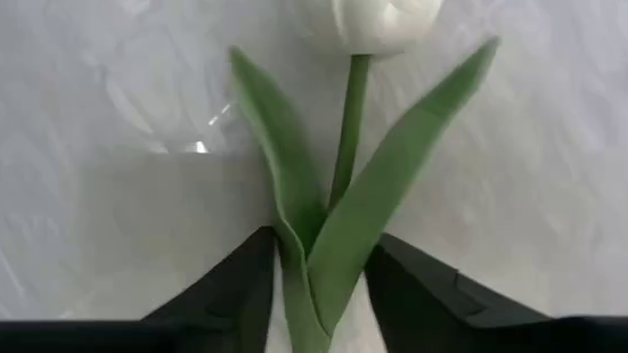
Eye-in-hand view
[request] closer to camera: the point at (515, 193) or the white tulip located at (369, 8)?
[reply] the white tulip located at (369, 8)
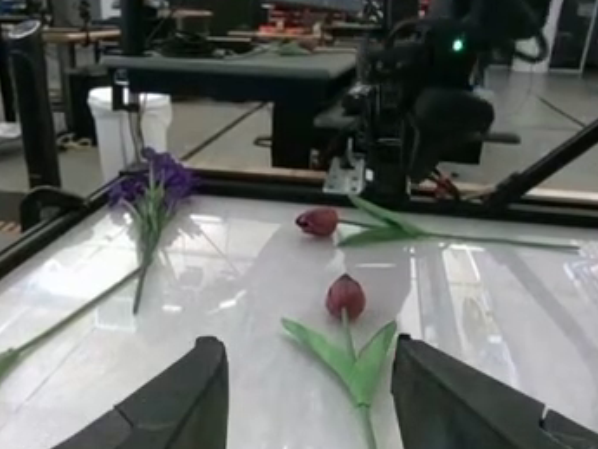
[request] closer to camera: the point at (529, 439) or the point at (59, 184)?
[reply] the point at (529, 439)
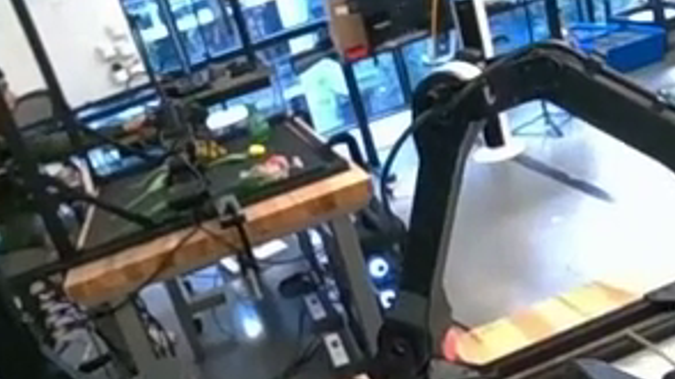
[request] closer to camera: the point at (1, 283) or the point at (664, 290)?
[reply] the point at (1, 283)
